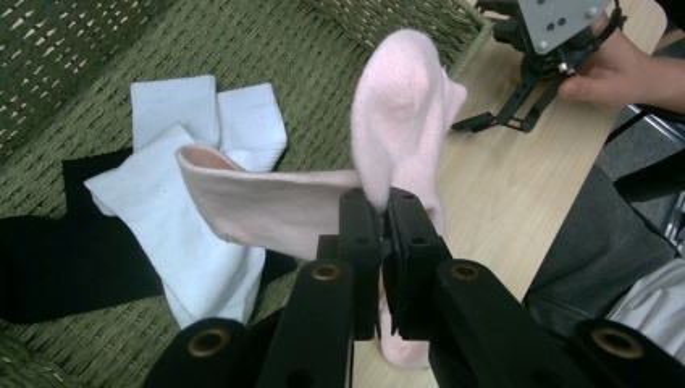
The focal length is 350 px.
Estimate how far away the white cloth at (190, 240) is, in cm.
26.7
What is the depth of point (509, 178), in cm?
36.1
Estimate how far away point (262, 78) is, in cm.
32.5
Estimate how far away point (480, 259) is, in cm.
34.2
